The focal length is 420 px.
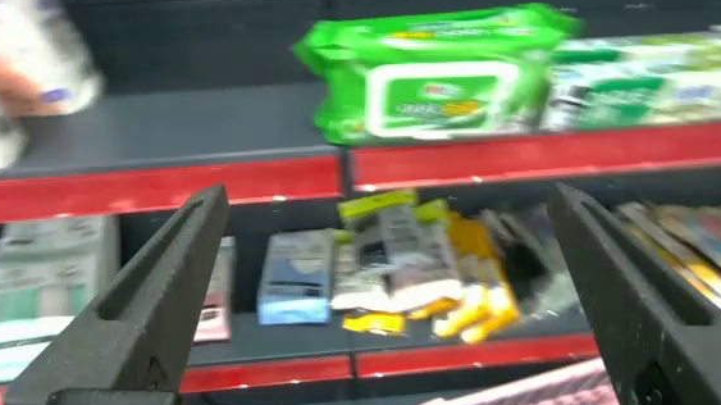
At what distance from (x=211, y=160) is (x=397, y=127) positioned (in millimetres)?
169

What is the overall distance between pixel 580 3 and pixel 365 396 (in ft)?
2.883

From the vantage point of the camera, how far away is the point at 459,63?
32.0 cm

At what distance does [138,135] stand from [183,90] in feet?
0.297

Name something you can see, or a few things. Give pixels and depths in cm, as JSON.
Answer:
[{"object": "green wipes pack", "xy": [432, 71], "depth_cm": 32.0}]

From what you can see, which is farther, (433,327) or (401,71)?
(433,327)

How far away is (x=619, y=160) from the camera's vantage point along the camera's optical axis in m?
0.402

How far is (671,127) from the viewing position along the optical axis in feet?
1.310

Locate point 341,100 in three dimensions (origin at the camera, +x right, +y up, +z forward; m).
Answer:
(-0.016, 0.084, 0.347)

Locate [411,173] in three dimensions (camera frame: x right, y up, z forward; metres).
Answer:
(0.046, 0.026, 0.386)

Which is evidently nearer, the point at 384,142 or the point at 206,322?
the point at 384,142

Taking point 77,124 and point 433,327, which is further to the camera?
point 433,327

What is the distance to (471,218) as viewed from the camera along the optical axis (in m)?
0.822

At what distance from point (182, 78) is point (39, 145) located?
0.165m

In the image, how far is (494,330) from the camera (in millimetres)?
655

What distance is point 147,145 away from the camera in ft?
1.288

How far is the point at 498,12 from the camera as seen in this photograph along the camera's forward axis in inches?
13.84

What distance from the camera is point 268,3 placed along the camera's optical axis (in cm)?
58.3
